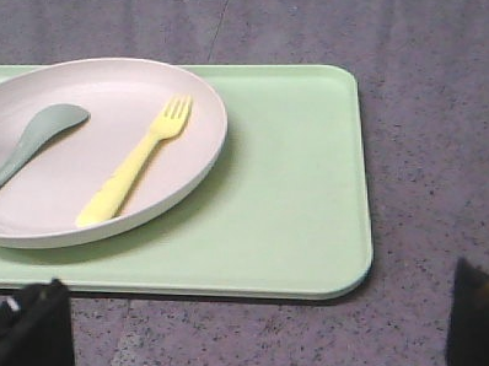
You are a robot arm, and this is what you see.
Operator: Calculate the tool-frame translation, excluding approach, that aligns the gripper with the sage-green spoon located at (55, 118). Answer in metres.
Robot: left: 0.156 m, down: 0.070 m
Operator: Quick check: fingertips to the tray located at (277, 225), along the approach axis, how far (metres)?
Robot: 0.255 m
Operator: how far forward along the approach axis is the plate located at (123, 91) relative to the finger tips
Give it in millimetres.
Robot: 411 mm
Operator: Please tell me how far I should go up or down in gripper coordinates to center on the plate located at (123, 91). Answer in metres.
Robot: down: 0.060 m
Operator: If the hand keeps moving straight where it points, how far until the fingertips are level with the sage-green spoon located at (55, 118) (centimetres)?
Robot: 36.3 cm
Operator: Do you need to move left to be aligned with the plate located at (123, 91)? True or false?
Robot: true
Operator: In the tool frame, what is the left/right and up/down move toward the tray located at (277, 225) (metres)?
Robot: right: 0.017 m, down: 0.109 m
